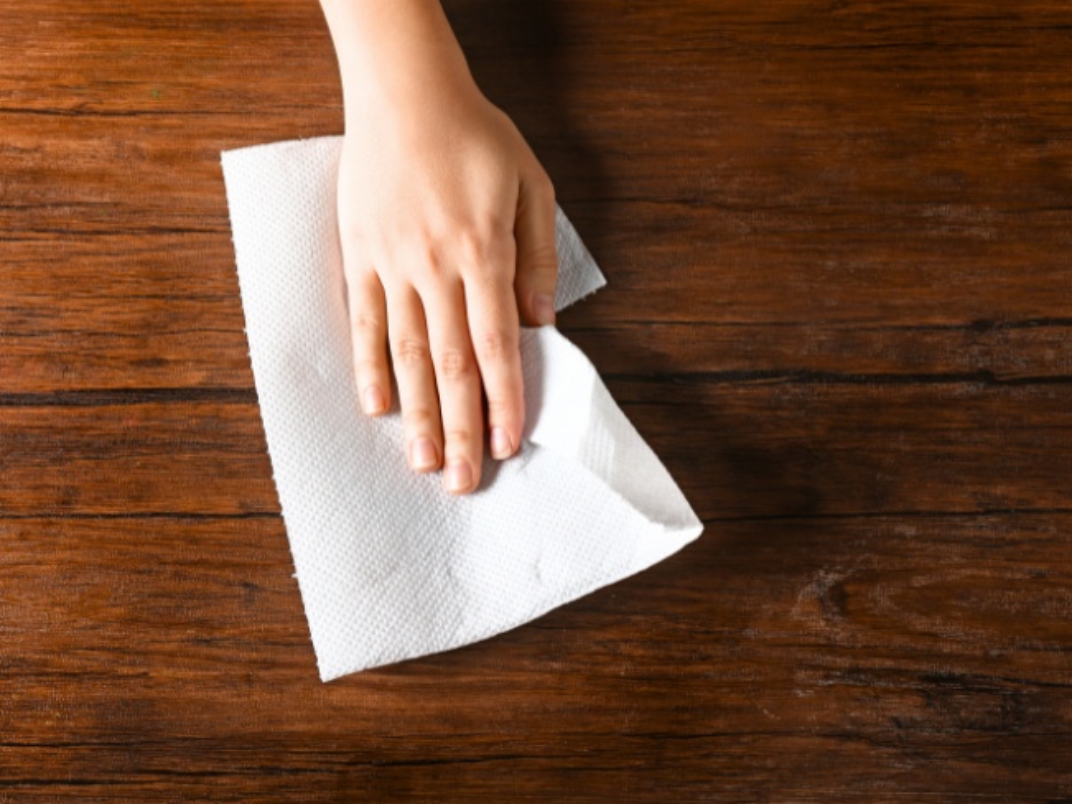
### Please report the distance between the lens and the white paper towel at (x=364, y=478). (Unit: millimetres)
~658 mm.

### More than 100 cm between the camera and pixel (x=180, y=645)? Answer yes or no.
No.

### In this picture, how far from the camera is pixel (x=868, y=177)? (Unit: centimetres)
~71.5 cm.

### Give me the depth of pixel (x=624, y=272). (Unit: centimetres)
~70.0 cm.

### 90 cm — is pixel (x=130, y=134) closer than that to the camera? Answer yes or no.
Yes.

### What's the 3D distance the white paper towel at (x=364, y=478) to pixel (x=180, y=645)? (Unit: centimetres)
~10.6 cm.

